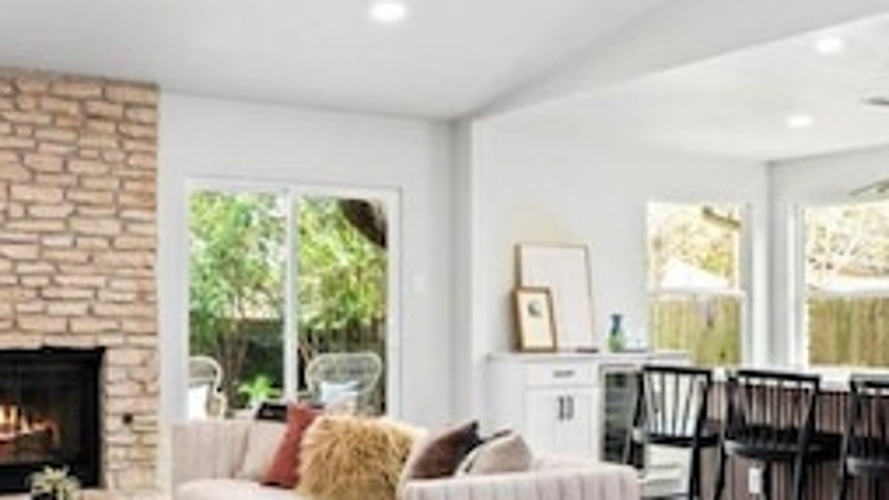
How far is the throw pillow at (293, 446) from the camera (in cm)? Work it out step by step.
Edges: (305, 402), (276, 488)
Actual size ≈ 40.7 cm
Size in pixels = √((305 − 276)² + (488 − 402)²) = 91 px
Focal length ≈ 1150 px
Depth = focal length × actual size ÷ size in pixels = 1150 × 40.7 ÷ 91 = 514.3 cm
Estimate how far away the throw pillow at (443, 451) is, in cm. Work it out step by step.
Edges: (472, 420), (419, 481)
Actual size ≈ 28.4 cm
Size in pixels = √((472 − 419)² + (481 − 420)²) = 81 px
Depth = focal length × actual size ÷ size in pixels = 1150 × 28.4 ÷ 81 = 403.2 cm
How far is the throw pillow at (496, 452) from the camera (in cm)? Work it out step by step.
Edges: (458, 467), (536, 458)
Actual size ≈ 26.3 cm
Size in pixels = √((536 − 458)² + (467 − 458)²) = 79 px
Depth = focal length × actual size ÷ size in pixels = 1150 × 26.3 ÷ 79 = 382.8 cm
